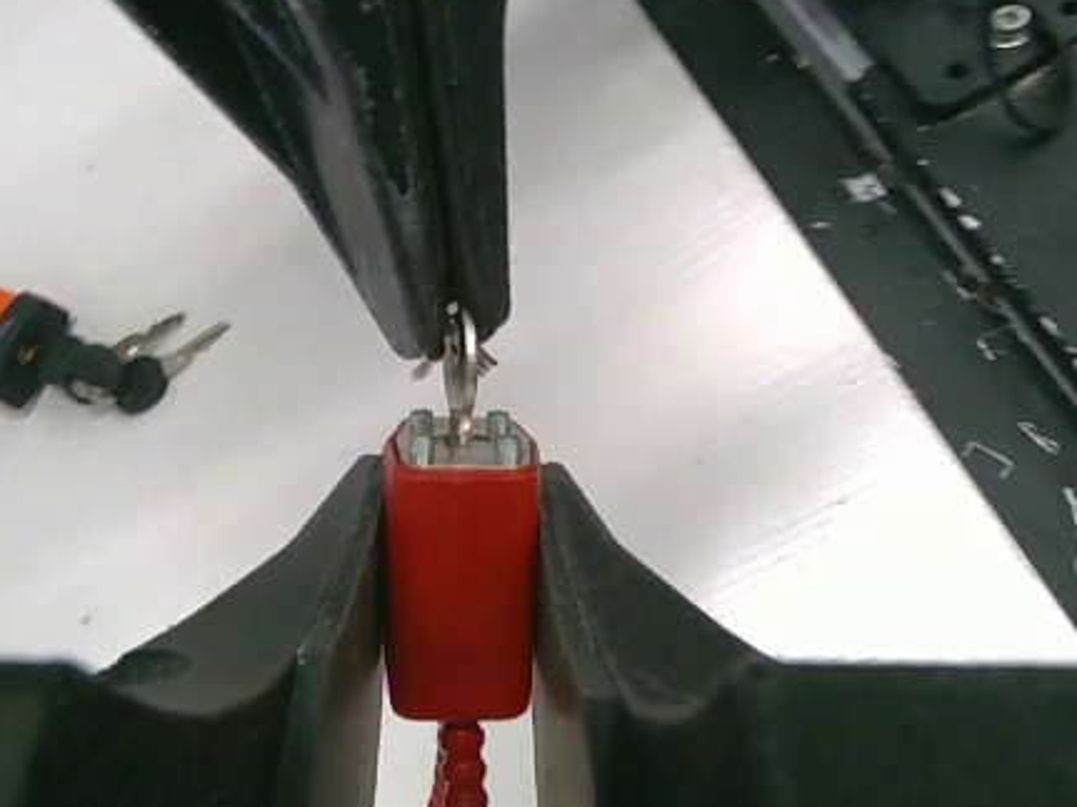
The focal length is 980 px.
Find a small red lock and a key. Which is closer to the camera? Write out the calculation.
Small red lock: at (458, 500), depth ≈ 10.9 cm
Key: at (146, 376), depth ≈ 38.3 cm
Depths: 10.9 < 38.3
Answer: small red lock
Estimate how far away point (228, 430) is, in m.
0.370
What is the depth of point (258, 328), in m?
0.382
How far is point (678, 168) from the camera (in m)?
0.349
